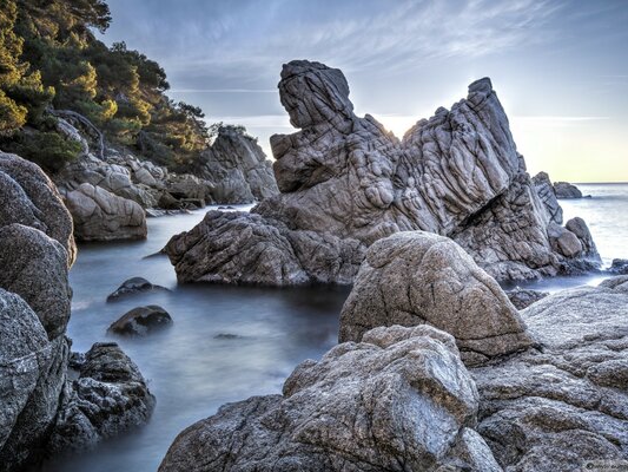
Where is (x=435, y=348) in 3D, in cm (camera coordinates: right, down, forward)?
(124, 115, 476)

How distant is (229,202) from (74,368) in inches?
2076

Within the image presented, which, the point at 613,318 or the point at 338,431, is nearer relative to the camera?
the point at 338,431

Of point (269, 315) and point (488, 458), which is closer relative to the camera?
point (488, 458)

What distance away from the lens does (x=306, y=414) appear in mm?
4527

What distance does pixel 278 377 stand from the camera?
11.3 m

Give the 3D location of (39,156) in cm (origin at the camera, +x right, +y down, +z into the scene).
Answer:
(-1654, -479, 2795)

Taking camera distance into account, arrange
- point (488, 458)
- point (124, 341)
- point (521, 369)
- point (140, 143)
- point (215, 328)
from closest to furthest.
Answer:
point (488, 458), point (521, 369), point (124, 341), point (215, 328), point (140, 143)

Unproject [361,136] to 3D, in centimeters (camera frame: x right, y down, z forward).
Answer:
(253, -535, 2501)

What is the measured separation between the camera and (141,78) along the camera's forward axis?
5957 centimetres

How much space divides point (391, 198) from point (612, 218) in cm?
5553

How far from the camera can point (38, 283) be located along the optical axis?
18.9ft

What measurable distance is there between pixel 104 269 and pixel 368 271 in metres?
17.0

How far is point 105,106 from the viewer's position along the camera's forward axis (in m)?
43.9

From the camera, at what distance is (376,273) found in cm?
872

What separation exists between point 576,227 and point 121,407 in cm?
2688

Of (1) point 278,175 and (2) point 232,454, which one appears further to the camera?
(1) point 278,175

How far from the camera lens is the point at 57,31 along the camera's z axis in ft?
164

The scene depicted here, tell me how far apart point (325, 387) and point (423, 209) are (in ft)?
62.6

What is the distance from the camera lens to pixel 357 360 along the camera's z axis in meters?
5.40

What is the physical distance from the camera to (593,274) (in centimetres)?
2393

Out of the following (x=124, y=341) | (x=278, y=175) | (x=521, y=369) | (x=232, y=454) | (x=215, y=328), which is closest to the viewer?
(x=232, y=454)

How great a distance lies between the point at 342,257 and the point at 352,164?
5.38 metres
